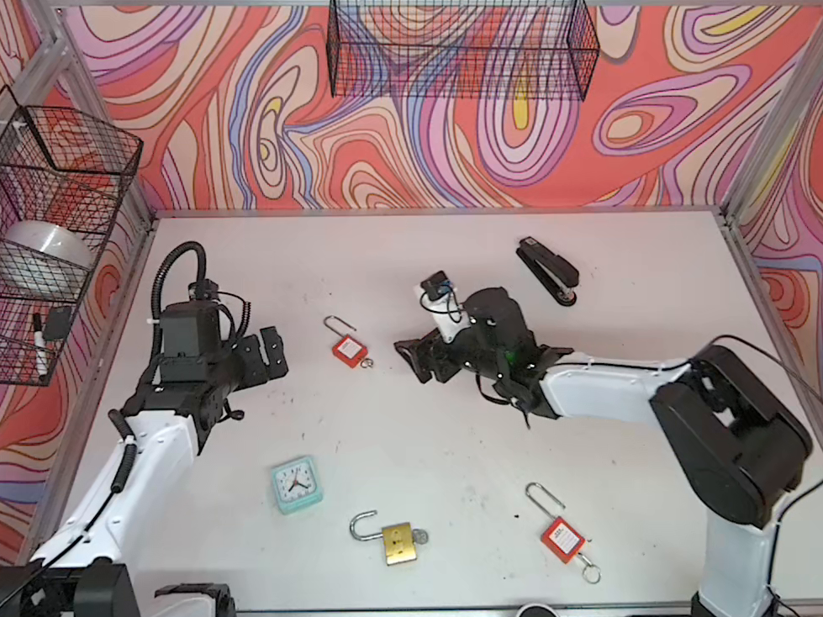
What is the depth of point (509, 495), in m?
0.88
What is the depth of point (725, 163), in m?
1.22
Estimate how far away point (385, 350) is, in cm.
102.8
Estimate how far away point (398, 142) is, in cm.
116.5
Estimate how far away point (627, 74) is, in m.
1.06
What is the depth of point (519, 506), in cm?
86.4
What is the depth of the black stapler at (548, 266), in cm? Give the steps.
True span ≈ 14.8 cm
Edge pixels: (520, 238), (575, 294)
Span in pixels = √((575 − 520)² + (294 − 238)²) = 78 px
Focal length ≈ 620 px
Depth = focal length × true span ÷ span in pixels = 620 × 14.8 ÷ 78 = 117.6 cm
